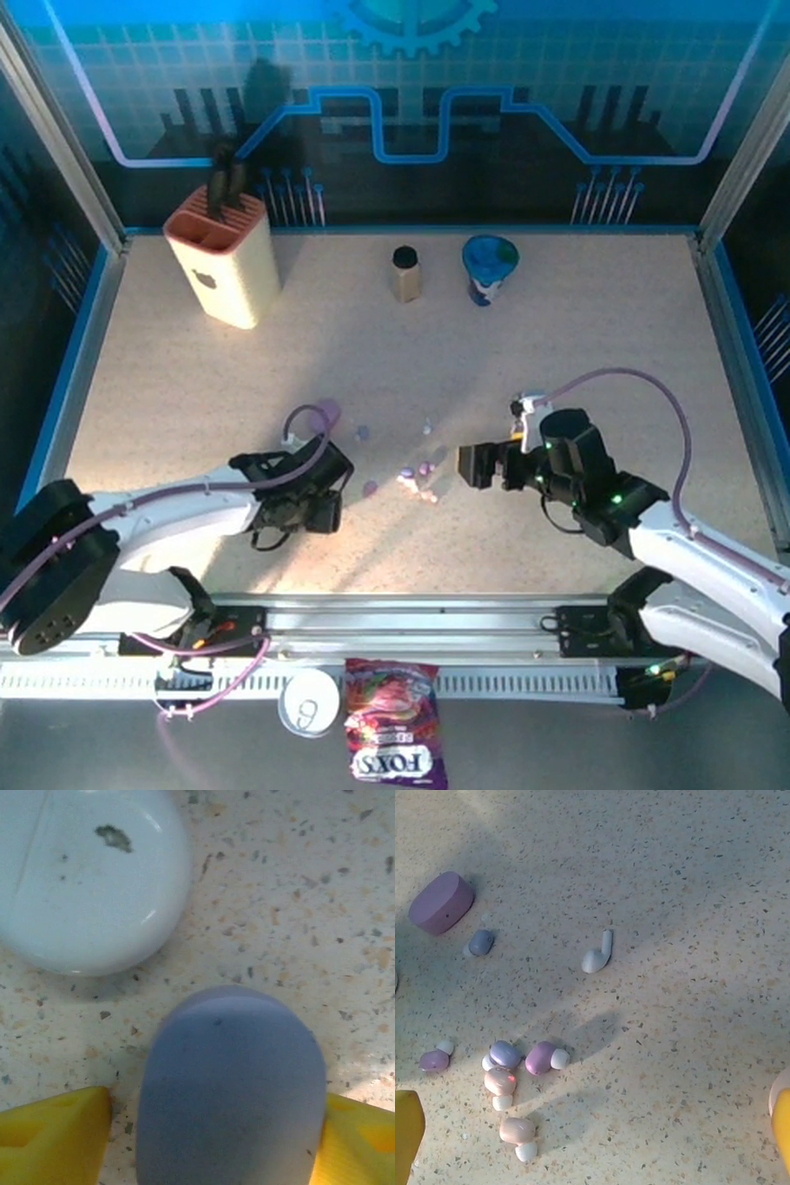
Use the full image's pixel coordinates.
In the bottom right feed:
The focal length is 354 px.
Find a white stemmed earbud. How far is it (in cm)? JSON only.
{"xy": [597, 953], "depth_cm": 23.0}
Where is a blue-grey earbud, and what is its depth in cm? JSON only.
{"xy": [481, 943], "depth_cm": 27.8}
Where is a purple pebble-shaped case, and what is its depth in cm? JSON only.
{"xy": [441, 902], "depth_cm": 29.9}
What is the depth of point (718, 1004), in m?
0.193
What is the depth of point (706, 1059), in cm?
18.4
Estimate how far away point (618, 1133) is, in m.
0.187
